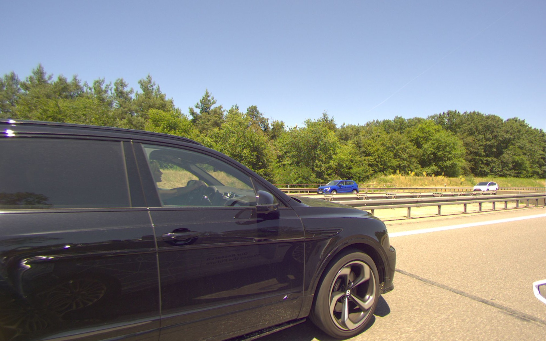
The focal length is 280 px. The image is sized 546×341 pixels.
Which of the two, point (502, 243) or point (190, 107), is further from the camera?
point (190, 107)

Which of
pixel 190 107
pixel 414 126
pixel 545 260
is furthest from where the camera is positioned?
pixel 414 126

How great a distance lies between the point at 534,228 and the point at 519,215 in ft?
11.5

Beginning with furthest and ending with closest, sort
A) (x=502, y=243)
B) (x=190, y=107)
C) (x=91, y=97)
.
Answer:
(x=190, y=107) > (x=91, y=97) > (x=502, y=243)

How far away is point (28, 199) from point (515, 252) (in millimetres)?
7592

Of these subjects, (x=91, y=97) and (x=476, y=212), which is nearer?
(x=476, y=212)

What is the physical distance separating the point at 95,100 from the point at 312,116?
35.3m

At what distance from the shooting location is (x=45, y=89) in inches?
1487

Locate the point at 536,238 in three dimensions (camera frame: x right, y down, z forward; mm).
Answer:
(6518, 1576, 6975)

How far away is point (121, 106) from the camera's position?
40.9 meters

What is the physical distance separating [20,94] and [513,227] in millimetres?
48447

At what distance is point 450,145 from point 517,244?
7341 centimetres

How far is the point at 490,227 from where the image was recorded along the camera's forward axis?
8208 millimetres

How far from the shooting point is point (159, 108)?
39384 millimetres

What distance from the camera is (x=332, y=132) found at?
66.7 m

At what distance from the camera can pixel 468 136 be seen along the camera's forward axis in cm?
7967

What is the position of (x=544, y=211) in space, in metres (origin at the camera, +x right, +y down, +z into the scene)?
(12.09, 1.67, 12.58)

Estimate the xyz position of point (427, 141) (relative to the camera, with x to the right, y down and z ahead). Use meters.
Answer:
(38.14, -7.56, 70.14)

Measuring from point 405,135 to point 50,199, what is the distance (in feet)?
247

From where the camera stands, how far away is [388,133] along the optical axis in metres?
66.7

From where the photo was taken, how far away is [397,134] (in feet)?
214

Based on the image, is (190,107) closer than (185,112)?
No

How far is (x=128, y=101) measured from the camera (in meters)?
43.0
